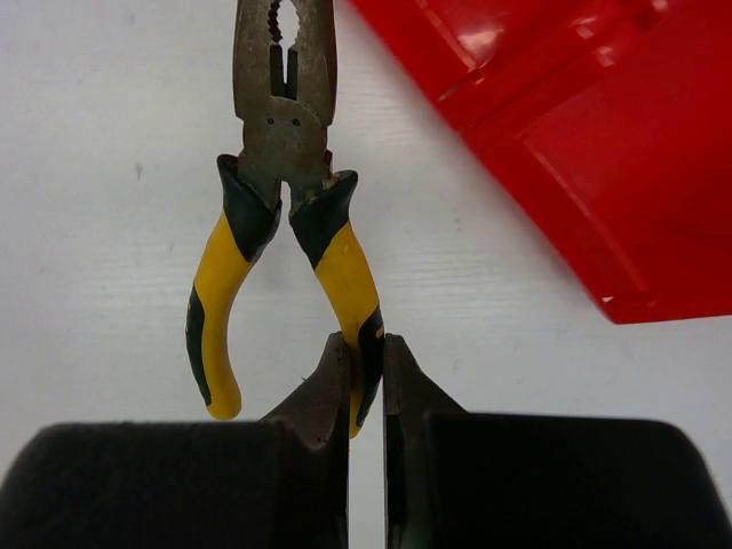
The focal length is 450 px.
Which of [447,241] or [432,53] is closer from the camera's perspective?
[432,53]

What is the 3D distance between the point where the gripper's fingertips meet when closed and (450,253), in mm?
97

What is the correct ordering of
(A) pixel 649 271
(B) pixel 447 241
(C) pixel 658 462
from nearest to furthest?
(C) pixel 658 462
(A) pixel 649 271
(B) pixel 447 241

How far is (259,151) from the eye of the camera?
0.096 metres

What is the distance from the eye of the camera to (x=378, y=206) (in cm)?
22.0

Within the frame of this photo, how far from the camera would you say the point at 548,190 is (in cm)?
18.7

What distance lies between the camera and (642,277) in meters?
0.194

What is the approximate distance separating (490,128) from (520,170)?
23 millimetres

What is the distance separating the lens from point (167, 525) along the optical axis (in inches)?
1.17

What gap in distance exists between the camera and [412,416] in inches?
3.19

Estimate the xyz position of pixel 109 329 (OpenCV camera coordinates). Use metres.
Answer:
(-0.135, 0.027, 0.229)

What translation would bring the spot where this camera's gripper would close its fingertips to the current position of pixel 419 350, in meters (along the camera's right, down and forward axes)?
(0.028, 0.016, 0.093)

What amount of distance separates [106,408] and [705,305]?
293 mm

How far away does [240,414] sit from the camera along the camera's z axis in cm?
24.6

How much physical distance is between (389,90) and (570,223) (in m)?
0.100

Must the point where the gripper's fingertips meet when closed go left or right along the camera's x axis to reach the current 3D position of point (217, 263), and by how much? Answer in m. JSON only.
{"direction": "left", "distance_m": 0.037}

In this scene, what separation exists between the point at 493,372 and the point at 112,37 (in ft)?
0.803

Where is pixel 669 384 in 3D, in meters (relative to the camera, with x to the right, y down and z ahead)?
(0.172, 0.062, 0.257)

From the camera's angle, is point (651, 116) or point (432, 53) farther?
point (651, 116)

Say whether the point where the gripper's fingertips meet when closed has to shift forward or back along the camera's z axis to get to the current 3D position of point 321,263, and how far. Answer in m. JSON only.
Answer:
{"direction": "back", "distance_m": 0.037}

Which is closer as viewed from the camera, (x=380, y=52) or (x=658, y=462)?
(x=658, y=462)

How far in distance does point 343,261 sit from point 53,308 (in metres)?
0.191

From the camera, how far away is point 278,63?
89 millimetres

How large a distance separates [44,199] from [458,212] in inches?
7.79

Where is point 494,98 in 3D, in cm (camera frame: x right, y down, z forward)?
(4.6, -6.7, 16.8)

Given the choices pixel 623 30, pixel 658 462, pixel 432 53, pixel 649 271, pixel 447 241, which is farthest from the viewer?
pixel 447 241

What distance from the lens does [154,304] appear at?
0.744 feet
